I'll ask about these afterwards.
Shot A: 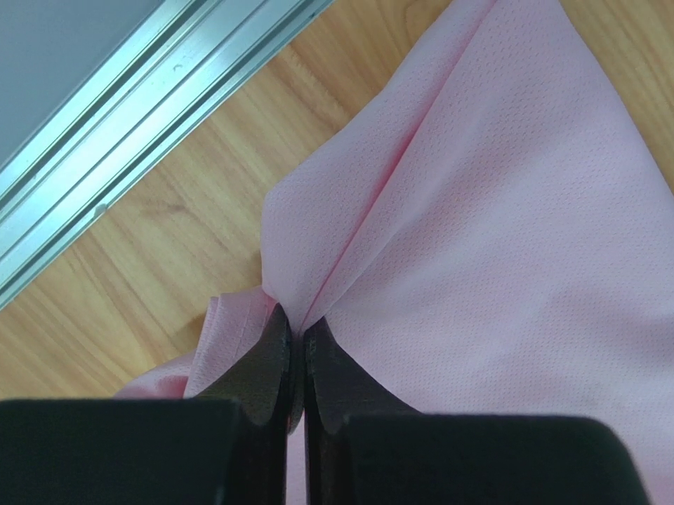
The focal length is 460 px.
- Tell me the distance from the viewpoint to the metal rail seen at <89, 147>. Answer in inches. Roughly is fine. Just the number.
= 7
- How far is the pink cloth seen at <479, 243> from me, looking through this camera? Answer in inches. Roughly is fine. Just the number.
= 7
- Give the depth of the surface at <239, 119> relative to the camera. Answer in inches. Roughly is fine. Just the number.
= 7
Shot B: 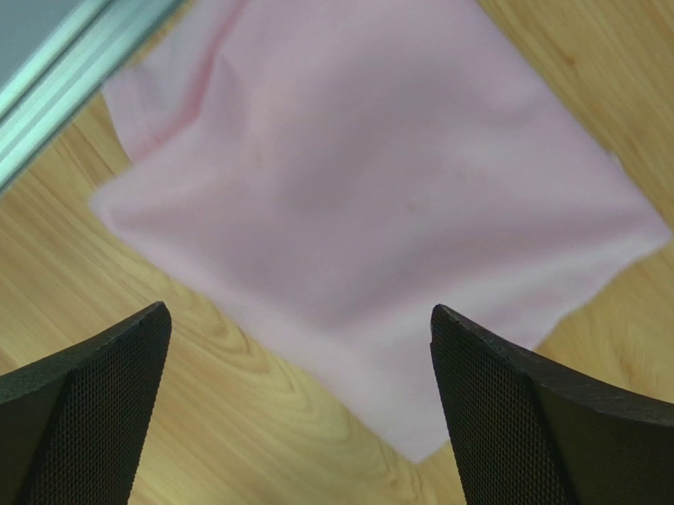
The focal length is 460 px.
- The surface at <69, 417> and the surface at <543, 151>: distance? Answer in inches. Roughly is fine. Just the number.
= 10
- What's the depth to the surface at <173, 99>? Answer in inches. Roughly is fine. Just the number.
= 9
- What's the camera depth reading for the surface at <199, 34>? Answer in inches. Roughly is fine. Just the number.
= 9
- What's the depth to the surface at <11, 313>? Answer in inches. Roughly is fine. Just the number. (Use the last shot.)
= 10
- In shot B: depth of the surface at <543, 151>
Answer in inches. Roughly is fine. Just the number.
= 10
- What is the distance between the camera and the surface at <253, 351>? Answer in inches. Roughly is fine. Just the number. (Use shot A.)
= 4
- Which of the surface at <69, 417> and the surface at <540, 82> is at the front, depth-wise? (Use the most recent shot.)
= surface at <69, 417>
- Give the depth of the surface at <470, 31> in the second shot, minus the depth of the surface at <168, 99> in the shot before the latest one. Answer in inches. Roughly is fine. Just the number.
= 3
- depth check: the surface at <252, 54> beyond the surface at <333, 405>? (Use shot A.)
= Yep
